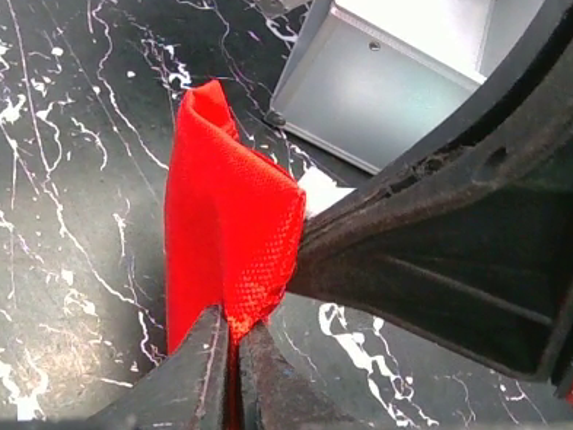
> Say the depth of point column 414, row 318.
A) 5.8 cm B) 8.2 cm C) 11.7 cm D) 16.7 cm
D
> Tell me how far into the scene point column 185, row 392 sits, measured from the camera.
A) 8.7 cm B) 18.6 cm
A
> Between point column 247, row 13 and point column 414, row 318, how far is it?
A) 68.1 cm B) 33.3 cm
B
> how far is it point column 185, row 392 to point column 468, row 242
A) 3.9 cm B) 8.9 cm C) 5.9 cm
B
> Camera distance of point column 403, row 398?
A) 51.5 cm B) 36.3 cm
B
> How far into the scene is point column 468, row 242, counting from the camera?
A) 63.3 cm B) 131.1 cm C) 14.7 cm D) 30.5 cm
C
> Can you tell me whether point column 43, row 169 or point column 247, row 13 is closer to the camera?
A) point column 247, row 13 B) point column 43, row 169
B
